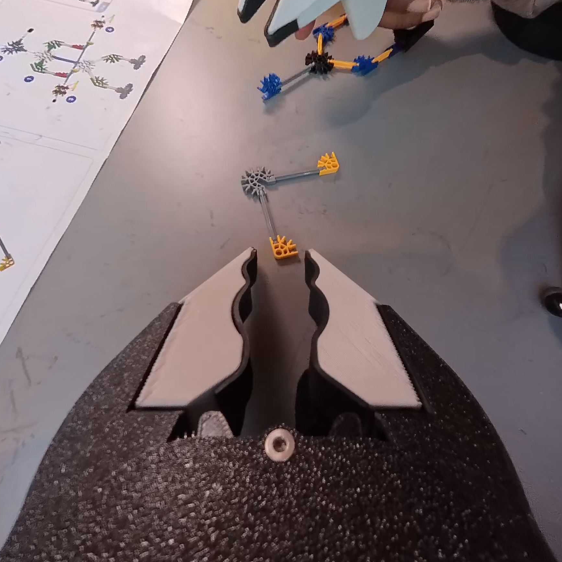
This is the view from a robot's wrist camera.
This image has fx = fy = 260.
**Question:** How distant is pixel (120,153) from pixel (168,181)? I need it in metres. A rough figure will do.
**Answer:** approx. 0.04 metres

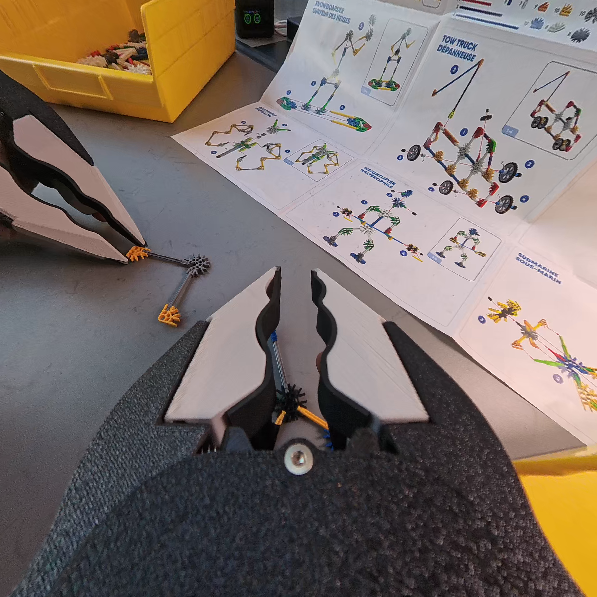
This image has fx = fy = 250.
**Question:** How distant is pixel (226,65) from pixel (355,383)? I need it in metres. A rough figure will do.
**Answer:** approx. 0.56 metres

